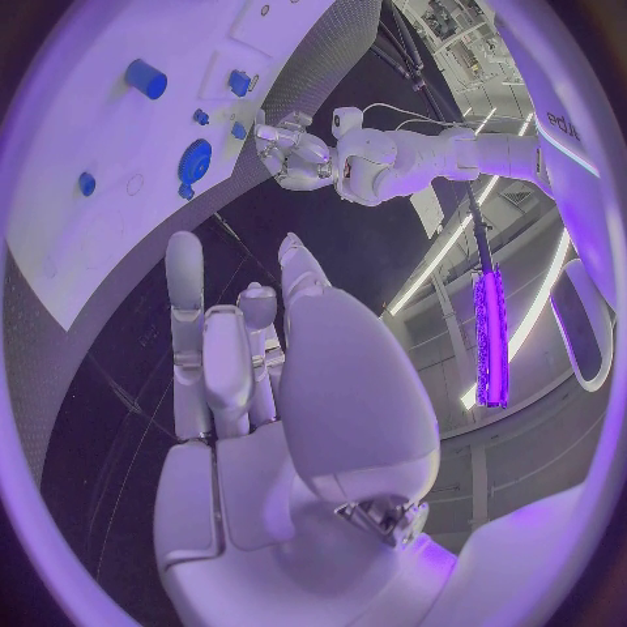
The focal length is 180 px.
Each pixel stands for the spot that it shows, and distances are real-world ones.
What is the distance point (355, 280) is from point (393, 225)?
0.40 m

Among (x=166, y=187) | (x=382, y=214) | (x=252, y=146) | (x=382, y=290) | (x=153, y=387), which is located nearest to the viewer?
(x=166, y=187)

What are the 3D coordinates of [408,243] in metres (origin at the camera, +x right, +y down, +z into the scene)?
(0.699, -0.387, 1.080)

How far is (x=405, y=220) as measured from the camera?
1.01 m

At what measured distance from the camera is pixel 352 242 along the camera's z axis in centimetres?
108.2

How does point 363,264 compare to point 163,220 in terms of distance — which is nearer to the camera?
point 163,220

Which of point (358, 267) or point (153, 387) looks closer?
point (153, 387)

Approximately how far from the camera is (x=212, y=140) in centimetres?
20.8

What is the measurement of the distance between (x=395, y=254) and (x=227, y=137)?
115.5cm

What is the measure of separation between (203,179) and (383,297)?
1273 mm

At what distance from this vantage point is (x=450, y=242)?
6.402ft

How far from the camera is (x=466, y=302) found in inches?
84.40

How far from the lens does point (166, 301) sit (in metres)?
0.69

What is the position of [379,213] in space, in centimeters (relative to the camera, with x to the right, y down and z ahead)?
(45.2, -50.3, 99.6)

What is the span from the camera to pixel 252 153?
37.7cm

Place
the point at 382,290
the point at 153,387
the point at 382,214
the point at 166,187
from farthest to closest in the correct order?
the point at 382,290 → the point at 382,214 → the point at 153,387 → the point at 166,187

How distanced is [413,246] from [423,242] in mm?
92

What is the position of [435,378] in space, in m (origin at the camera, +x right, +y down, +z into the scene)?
(2.160, 0.885, 2.452)

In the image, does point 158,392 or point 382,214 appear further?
point 382,214

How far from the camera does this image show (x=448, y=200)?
3.145 ft

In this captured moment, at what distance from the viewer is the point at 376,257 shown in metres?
1.13

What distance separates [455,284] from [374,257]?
7.798 feet

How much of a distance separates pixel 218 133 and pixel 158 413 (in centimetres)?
84.6
